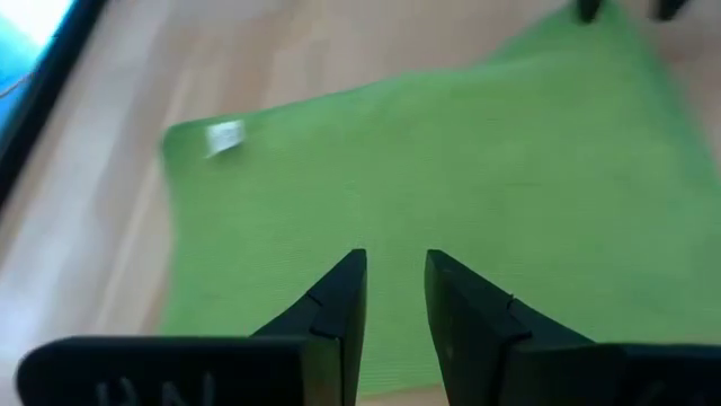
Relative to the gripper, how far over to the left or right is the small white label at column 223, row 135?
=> left by 118 mm
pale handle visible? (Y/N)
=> N
